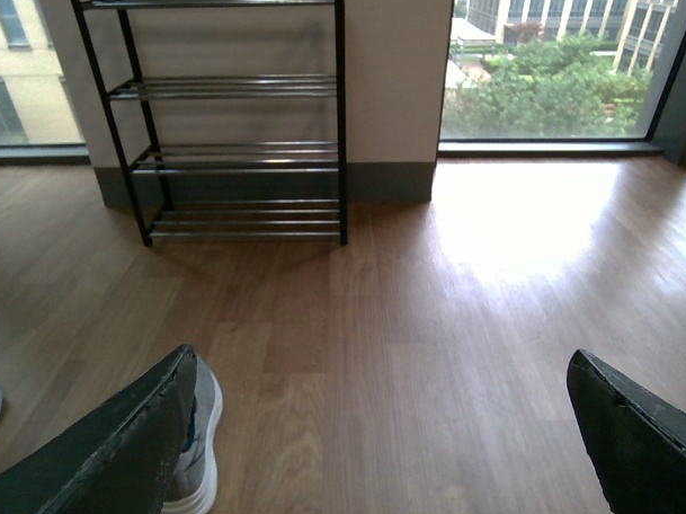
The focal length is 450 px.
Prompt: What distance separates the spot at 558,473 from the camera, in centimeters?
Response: about 60.3 centimeters

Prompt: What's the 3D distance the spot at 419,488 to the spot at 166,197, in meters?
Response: about 1.032 meters

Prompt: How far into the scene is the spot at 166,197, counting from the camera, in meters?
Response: about 1.278 meters

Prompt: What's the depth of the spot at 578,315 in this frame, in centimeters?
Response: about 87.1 centimeters

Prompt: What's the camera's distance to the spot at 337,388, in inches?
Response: about 28.9 inches

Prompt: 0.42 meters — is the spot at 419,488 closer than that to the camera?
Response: no

